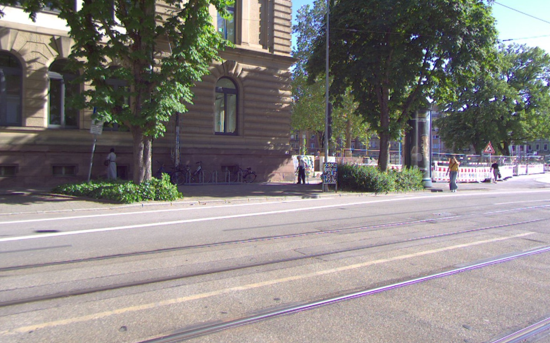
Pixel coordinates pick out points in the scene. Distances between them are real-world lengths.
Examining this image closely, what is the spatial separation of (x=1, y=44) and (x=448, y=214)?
1715cm

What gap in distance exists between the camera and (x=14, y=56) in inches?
608

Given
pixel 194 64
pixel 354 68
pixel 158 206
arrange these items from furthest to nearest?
pixel 354 68 → pixel 194 64 → pixel 158 206

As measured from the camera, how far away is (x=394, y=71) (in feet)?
67.9

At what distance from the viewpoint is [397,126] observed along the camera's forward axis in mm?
19649

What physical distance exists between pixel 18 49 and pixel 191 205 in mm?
10600

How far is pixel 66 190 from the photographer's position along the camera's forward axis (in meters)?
13.3

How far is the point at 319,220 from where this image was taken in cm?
903

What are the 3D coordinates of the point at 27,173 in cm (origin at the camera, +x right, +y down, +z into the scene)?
(-1014, 7, 1545)

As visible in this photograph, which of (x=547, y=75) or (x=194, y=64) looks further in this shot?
(x=547, y=75)

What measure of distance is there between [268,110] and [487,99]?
53.3 meters

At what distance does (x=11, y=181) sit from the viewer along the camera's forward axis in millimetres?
15093

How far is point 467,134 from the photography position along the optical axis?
66580 millimetres

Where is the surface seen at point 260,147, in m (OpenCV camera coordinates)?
(-0.85, -1.29, 21.53)

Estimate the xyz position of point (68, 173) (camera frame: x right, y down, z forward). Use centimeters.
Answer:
(-891, 8, 1631)

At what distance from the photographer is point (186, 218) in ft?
29.0

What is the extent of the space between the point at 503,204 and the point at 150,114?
11430 mm

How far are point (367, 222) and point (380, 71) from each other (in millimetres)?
11966

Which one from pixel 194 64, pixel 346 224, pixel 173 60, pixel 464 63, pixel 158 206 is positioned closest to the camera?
pixel 346 224

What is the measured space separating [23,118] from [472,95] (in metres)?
66.3

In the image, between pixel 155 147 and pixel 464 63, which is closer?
pixel 464 63

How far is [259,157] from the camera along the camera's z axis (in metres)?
21.6

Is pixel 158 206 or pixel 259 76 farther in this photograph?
pixel 259 76
